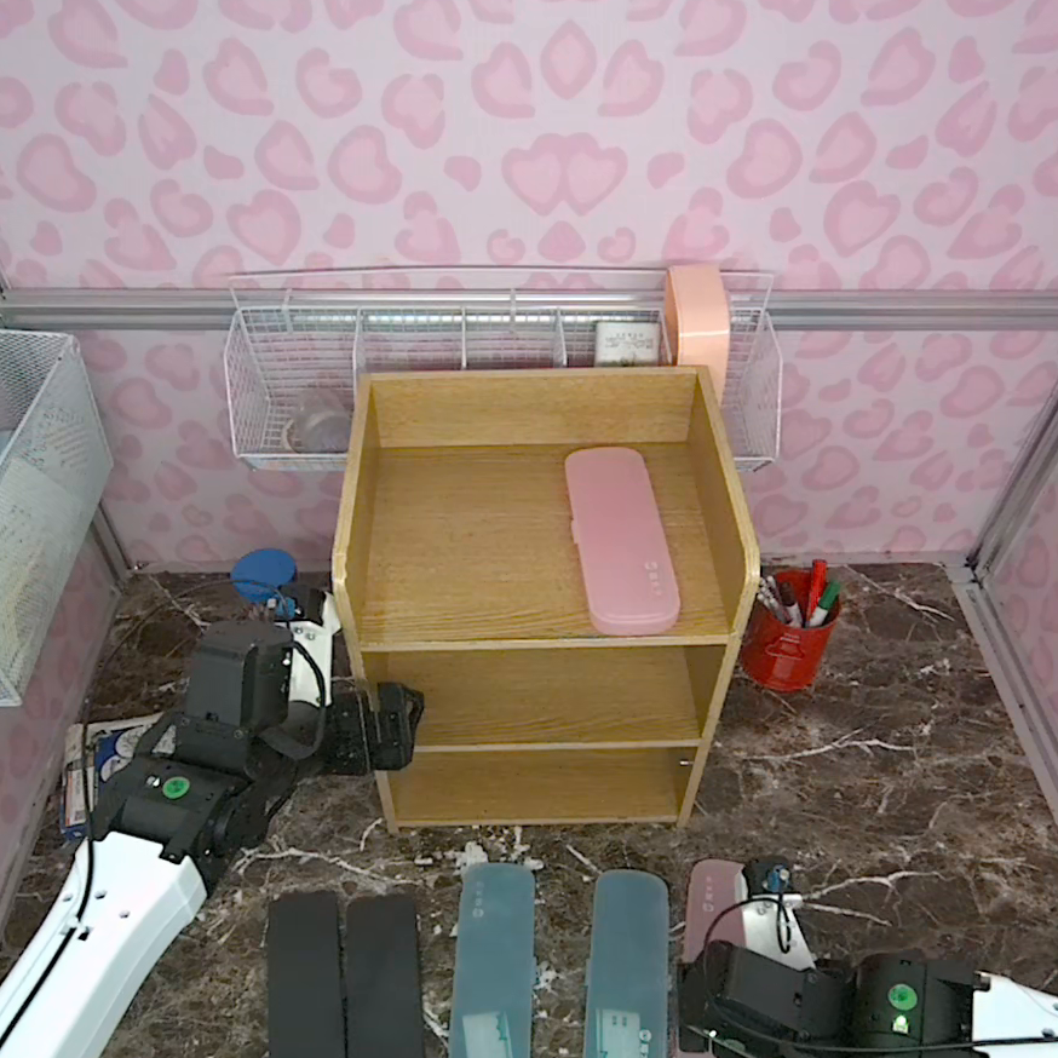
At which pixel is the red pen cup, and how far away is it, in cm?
(783, 645), 105.8 cm
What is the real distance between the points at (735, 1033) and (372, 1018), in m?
0.397
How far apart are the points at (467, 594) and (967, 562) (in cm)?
84.4
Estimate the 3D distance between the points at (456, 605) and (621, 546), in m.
0.151
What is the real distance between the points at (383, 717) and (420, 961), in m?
0.321
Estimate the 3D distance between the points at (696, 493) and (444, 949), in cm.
50.6
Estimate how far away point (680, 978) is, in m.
0.701
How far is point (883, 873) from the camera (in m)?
0.947
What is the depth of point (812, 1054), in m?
0.555
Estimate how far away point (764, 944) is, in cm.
69.1
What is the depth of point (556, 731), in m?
0.860
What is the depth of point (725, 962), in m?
0.582
